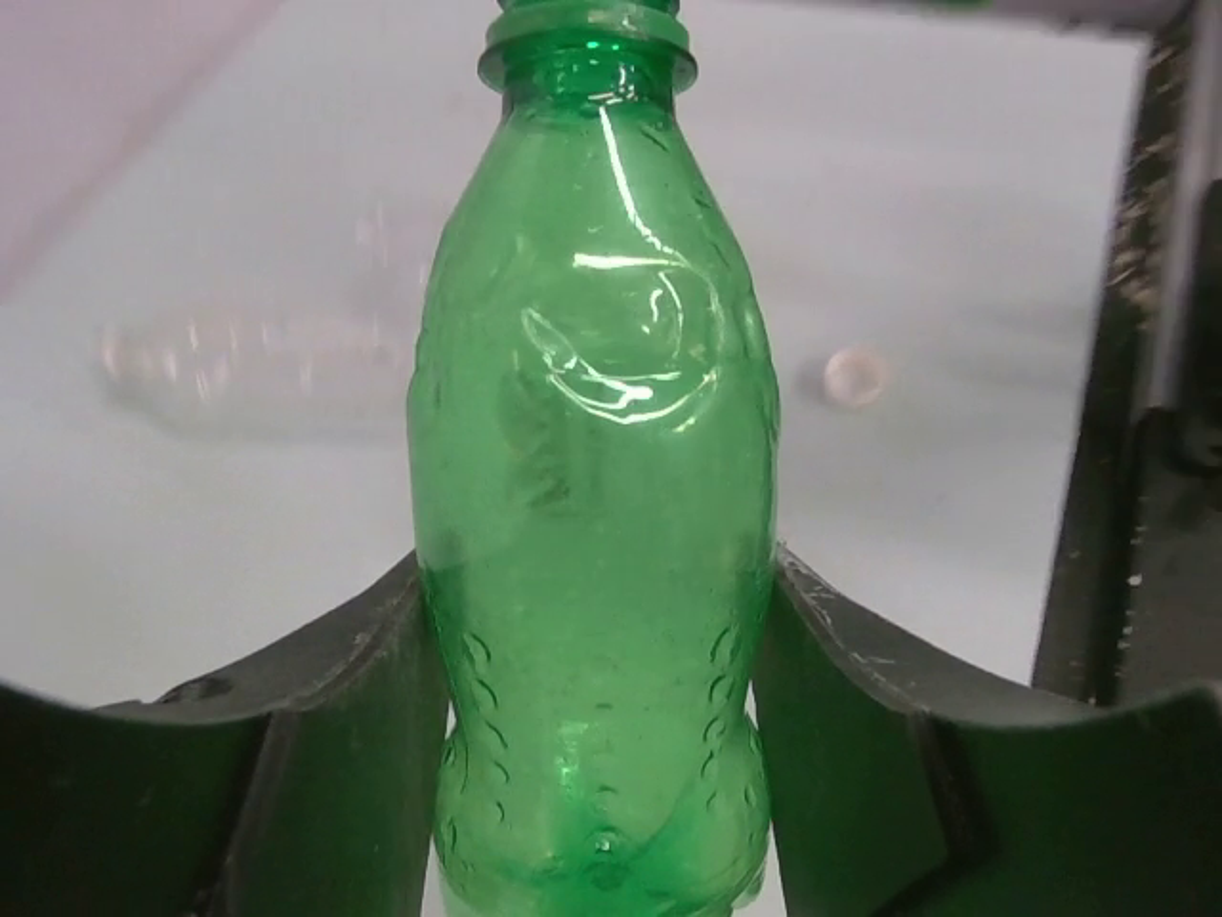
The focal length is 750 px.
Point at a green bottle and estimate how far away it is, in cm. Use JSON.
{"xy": [592, 402], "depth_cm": 9.6}
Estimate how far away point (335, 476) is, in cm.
42.5
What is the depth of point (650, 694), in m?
0.107
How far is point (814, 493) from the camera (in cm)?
38.3
